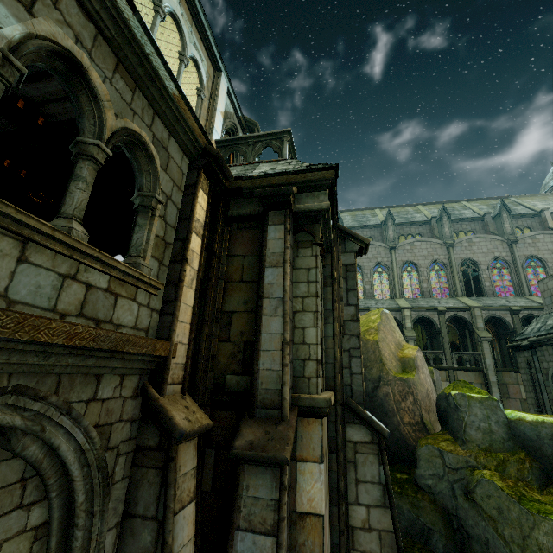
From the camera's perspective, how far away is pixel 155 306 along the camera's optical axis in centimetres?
385

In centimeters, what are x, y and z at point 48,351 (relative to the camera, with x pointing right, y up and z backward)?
(-186, -61, -226)

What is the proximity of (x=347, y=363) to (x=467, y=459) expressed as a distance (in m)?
3.27

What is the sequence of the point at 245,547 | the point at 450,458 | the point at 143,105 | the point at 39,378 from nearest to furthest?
the point at 39,378
the point at 245,547
the point at 143,105
the point at 450,458

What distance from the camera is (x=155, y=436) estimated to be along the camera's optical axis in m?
3.36

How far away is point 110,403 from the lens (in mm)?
3039

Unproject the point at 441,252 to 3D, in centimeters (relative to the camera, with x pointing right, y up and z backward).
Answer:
(1861, 267, -3109)

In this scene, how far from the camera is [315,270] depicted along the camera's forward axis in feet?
17.1

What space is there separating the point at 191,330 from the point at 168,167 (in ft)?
8.36

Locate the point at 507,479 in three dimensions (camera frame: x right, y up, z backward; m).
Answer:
(4.47, -3.94, -5.35)

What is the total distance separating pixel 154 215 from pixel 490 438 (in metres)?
8.10

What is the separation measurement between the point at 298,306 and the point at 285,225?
1522 millimetres

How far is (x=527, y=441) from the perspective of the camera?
19.0ft

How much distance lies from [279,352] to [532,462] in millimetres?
5735

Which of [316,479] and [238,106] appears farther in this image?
[238,106]

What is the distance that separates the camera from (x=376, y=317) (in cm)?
1111

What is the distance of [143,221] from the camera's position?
12.6 ft

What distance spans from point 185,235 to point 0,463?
311cm

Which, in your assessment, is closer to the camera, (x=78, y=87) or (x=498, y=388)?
(x=78, y=87)

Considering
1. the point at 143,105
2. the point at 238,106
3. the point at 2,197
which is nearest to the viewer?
the point at 143,105

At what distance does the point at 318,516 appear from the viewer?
391cm

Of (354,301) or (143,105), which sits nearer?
(143,105)

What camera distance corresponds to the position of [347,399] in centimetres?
575
